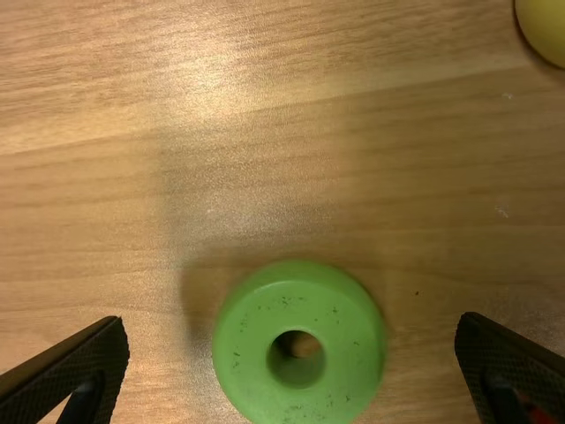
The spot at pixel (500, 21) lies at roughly 105 millimeters from the camera.
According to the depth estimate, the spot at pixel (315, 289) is 96 millimeters from the camera.
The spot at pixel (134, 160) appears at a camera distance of 119 millimeters.
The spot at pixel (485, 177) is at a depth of 109 millimeters.
